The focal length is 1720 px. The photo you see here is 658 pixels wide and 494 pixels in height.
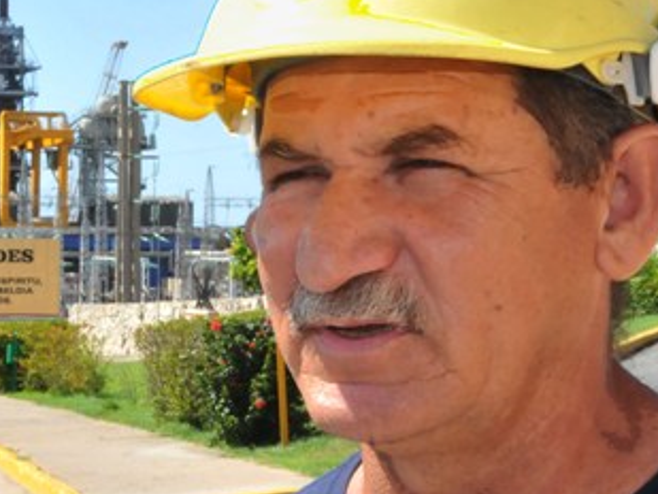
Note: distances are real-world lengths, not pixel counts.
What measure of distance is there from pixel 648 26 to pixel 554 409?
419 millimetres

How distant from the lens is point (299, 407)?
700 inches

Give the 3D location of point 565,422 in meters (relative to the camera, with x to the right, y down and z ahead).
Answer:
(0.24, 0.18, 1.79)

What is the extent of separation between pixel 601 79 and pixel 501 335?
28cm

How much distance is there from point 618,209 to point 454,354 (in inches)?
10.8

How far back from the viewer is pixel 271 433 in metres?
17.6

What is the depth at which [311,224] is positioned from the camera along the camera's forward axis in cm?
179

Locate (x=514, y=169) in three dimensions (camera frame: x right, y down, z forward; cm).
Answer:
(19, -8, 176)

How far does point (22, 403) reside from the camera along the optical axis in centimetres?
2592

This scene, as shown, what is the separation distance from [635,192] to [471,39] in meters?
0.31

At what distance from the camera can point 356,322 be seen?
1732 millimetres

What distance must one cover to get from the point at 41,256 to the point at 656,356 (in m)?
30.8

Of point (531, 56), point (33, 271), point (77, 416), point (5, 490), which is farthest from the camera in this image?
point (33, 271)

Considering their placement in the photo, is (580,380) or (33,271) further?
(33,271)

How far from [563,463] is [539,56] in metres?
0.42

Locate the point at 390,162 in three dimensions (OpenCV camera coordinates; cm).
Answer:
(6, -9, 179)

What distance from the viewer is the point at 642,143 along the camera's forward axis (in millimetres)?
1843

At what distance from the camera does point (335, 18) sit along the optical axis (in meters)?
1.72

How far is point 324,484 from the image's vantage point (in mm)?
2070

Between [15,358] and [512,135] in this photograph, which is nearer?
[512,135]

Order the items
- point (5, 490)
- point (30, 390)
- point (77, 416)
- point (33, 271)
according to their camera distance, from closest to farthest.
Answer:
1. point (5, 490)
2. point (77, 416)
3. point (30, 390)
4. point (33, 271)

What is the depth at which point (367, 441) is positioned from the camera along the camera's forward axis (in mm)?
1756

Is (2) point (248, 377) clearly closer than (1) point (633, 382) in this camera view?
No
